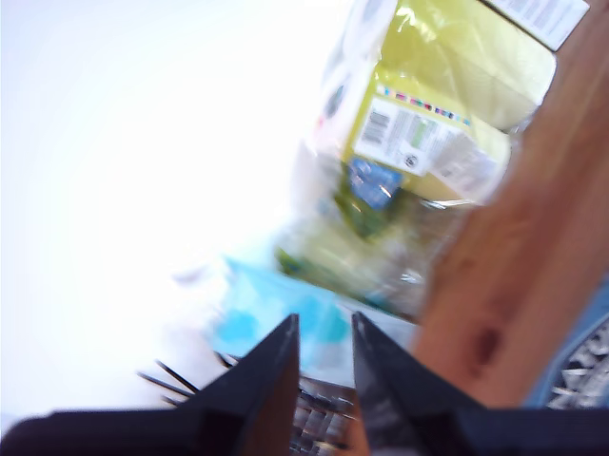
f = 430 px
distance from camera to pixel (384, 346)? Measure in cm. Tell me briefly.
Around 10.5 cm.

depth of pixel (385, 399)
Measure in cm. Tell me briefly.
Maybe 9.0 cm.

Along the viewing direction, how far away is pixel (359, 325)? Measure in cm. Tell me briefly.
12.0 cm from the camera.

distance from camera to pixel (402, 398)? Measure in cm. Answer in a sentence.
The depth is 8.2 cm.

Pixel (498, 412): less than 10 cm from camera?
yes

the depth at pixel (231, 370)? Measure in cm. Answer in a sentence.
I'd estimate 9.5 cm.

